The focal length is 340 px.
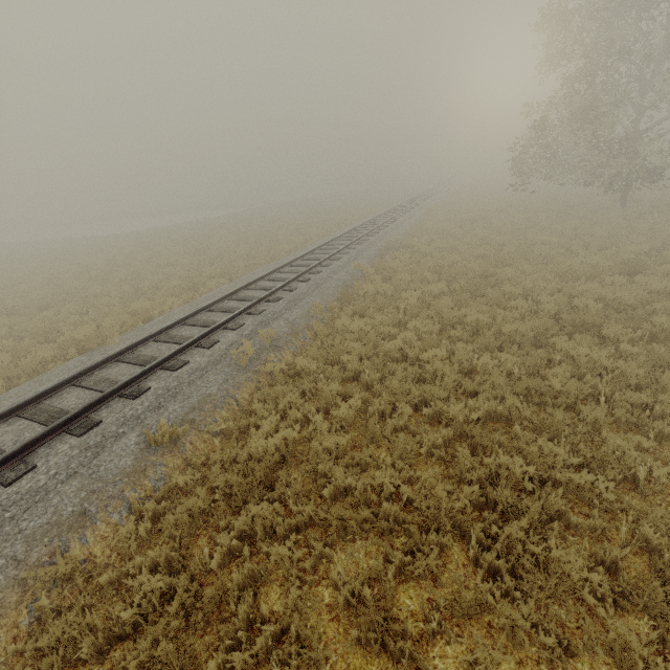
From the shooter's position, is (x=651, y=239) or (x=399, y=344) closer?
(x=399, y=344)

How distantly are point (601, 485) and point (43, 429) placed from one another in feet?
28.1

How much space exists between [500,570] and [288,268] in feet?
43.3

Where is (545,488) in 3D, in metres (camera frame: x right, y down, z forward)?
(2.87, 2.09, 4.55)

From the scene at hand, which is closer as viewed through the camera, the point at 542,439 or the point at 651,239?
the point at 542,439

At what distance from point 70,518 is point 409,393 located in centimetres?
588

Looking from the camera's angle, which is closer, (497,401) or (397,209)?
(497,401)

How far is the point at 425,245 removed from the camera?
18031 mm

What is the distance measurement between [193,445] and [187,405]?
3.25 feet

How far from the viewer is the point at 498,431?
5.60 meters

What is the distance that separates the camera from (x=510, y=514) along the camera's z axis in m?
4.20

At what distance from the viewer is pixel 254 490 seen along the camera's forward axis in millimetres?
5094

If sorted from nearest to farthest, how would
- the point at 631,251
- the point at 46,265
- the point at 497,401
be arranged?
the point at 497,401 → the point at 631,251 → the point at 46,265

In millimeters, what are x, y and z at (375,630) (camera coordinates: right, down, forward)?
(413, 3029, 3432)

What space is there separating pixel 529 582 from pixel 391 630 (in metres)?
1.58

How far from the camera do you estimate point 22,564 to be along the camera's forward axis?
4055 millimetres

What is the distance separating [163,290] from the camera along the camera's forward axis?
1486cm

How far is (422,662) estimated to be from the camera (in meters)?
3.14

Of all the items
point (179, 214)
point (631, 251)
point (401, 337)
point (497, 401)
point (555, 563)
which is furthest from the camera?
point (179, 214)

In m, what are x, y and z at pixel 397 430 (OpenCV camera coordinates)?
(1.14, 1.75, 6.13)

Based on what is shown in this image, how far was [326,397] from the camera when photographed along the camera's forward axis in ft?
22.2

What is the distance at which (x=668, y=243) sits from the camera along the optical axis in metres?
13.5

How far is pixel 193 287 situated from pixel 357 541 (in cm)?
1281
